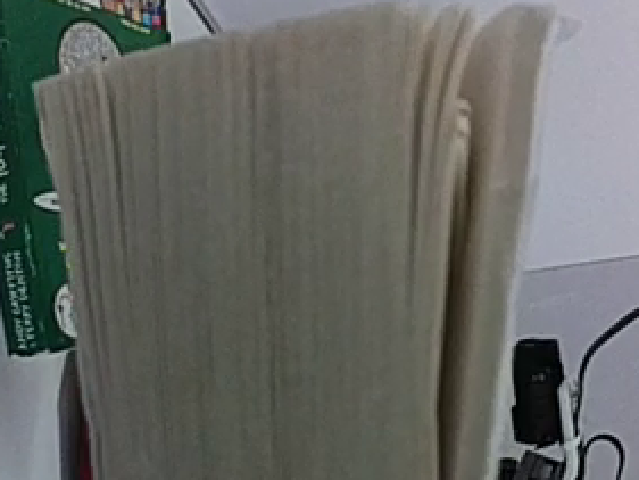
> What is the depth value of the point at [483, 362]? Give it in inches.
2.0 inches
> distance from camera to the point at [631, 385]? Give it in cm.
85.4 centimetres
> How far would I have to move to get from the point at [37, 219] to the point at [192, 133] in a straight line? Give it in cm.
26.7 centimetres
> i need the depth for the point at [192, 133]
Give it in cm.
5.3 centimetres
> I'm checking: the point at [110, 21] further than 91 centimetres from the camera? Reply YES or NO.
NO
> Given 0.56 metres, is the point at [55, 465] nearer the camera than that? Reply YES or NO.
YES
